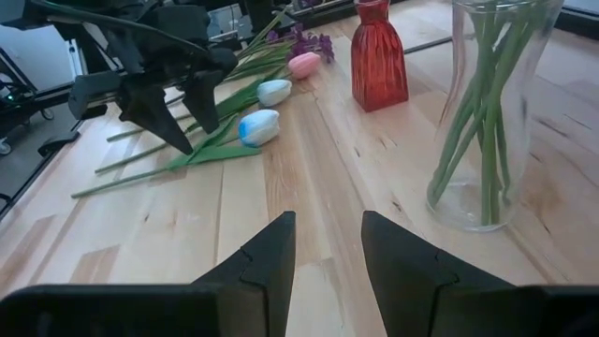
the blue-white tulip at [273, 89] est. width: 30 mm.
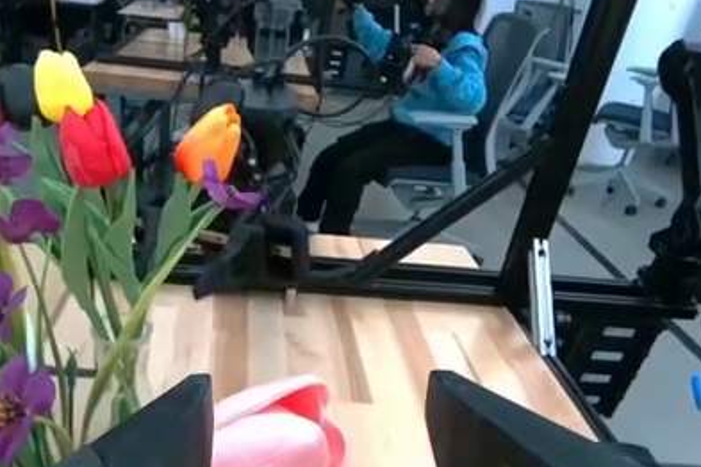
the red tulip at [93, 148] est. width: 34 mm.
